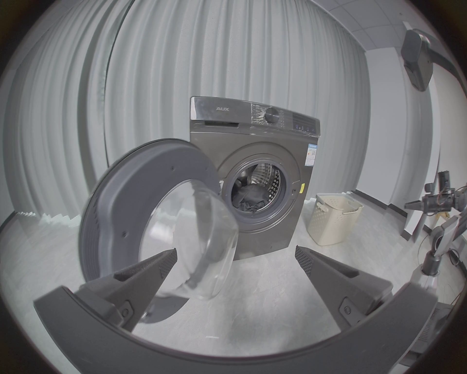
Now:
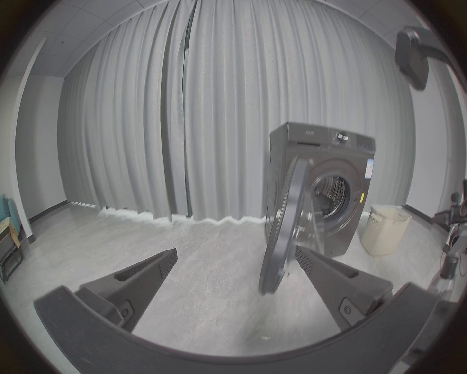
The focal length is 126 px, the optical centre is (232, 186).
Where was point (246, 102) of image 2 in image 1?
[174, 80]
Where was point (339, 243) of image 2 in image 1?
[279, 236]
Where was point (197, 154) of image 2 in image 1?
[118, 144]
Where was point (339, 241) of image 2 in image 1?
[278, 234]
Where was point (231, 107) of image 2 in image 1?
[156, 86]
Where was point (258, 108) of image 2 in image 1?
[186, 87]
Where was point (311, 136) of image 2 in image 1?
[226, 113]
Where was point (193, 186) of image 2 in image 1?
hidden
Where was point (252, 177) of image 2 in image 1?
hidden
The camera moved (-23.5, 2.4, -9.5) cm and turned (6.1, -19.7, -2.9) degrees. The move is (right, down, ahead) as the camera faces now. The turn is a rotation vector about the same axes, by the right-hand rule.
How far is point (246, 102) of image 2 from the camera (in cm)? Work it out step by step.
Same point in image 1: (174, 80)
Lens distortion: too large to triangulate
Depth ≈ 96.8 cm
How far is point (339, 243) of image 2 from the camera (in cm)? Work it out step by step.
Same point in image 1: (279, 236)
Lens distortion: too large to triangulate
Depth ≈ 65.3 cm
